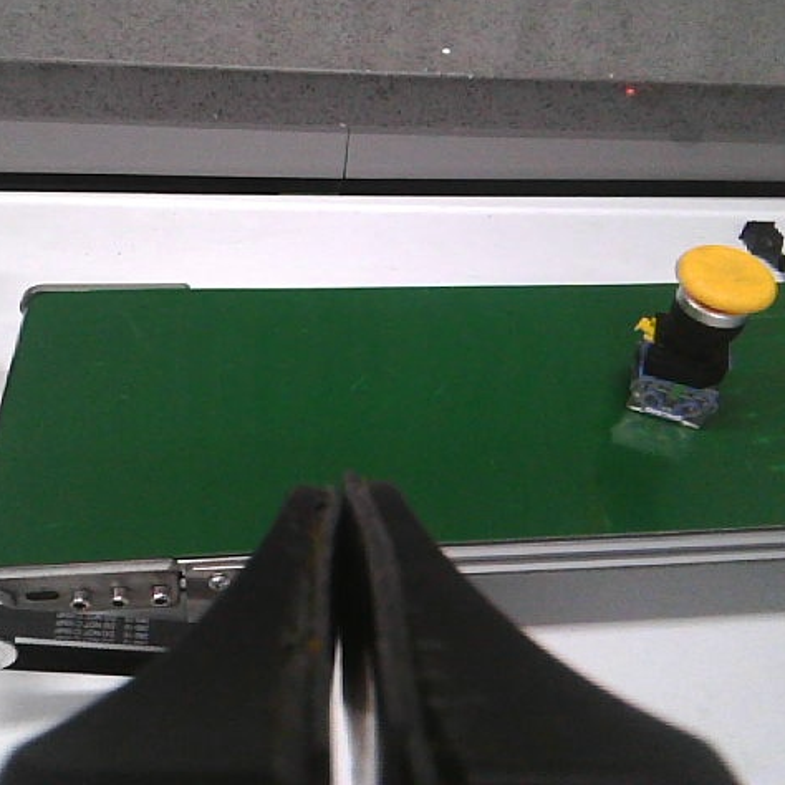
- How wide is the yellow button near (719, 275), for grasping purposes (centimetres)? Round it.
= 4
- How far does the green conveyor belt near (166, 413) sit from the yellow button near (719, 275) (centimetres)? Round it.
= 23
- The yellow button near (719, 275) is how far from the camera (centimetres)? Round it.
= 33
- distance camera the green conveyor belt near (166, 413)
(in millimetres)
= 348
